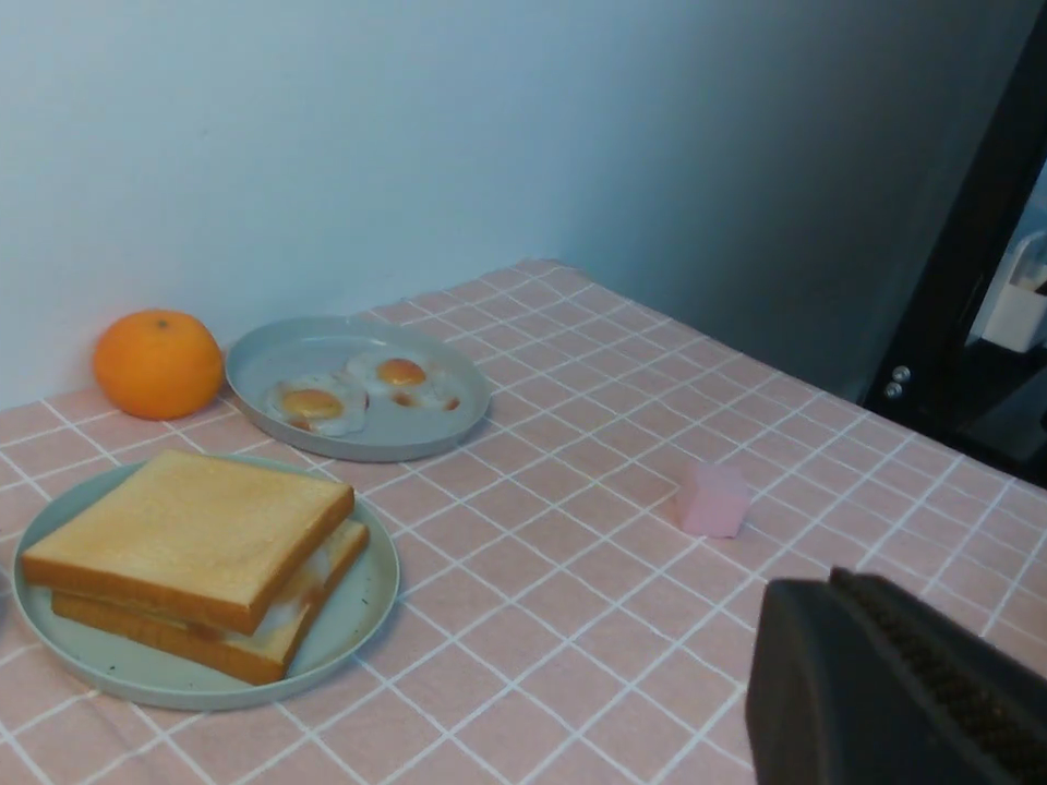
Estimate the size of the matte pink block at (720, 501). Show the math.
Physical size ≈ 4.8 cm
Edges: (675, 496), (748, 505)
Apparent size = sqrt((748 - 675)^2 + (505 - 496)^2) = 74 px
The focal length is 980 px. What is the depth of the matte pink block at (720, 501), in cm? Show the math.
Depth = focal length * physical size / apparent size = 980 * 4.8 / 74 = 63.6 cm
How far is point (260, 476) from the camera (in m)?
0.545
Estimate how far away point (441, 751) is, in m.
0.461
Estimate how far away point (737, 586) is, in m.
0.638
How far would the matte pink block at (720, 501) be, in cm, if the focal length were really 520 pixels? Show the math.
Depth = focal length * physical size / apparent size = 520 * 4.8 / 74 = 33.7 cm
